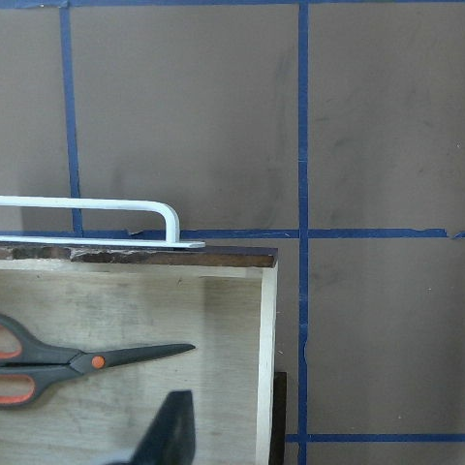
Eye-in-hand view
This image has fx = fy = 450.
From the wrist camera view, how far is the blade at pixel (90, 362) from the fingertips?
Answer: 27 cm
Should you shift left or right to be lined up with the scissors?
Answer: left
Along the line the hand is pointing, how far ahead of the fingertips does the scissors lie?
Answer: 20 cm
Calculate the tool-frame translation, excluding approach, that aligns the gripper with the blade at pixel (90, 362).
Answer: left by 18 cm, down by 6 cm
